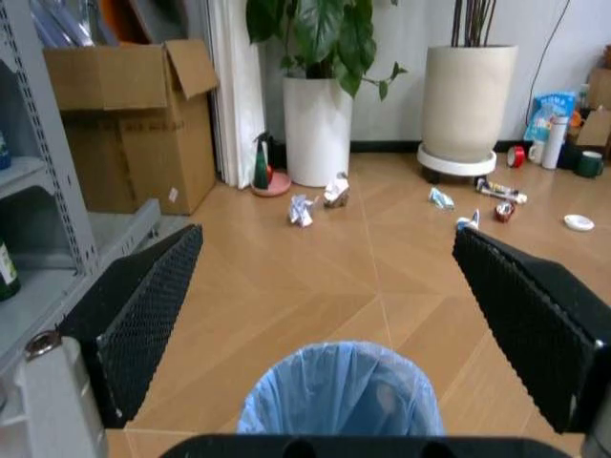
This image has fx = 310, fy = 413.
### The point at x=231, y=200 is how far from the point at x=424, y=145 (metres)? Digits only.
1.054

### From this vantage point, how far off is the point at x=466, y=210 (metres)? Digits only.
1.370

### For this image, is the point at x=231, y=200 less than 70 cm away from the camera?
No

